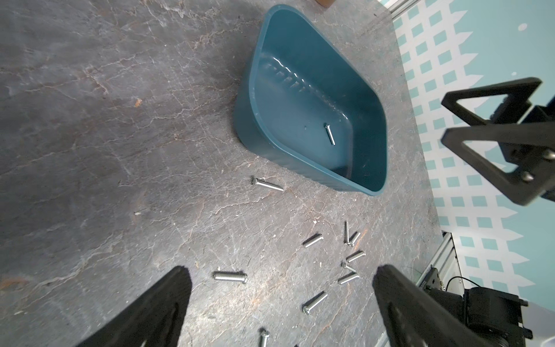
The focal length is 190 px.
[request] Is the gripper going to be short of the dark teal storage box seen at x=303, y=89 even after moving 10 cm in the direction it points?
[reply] Yes.
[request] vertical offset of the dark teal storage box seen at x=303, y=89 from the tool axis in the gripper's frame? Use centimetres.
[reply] 5.4 up
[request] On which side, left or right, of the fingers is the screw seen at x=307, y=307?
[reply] right
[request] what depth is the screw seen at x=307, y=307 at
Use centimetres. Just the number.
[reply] 23.6
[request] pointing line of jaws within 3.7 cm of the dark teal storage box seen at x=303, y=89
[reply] No.
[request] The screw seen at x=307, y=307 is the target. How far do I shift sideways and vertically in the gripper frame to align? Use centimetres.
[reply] 3.4 right; 16.0 down
